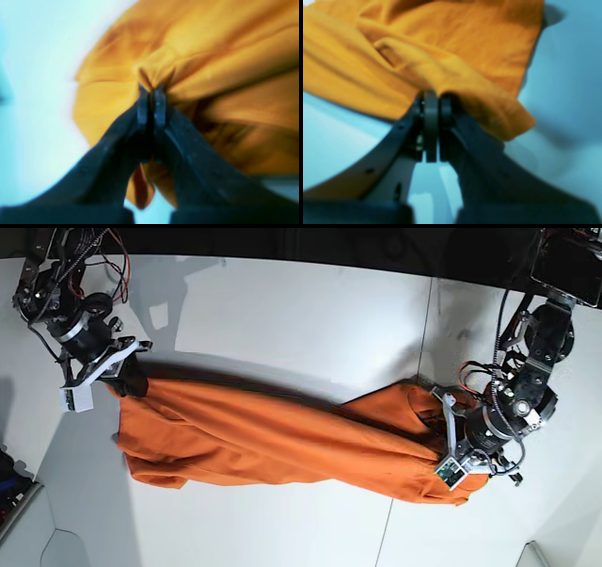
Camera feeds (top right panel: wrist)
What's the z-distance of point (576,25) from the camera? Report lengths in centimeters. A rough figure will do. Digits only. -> 16
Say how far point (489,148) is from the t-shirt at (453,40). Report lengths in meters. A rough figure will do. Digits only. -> 0.13
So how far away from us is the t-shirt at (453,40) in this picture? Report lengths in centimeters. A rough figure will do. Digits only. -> 17
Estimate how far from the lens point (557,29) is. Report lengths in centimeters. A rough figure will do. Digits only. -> 16
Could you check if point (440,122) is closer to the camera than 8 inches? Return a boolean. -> True
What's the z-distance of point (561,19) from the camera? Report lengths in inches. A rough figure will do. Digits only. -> 6
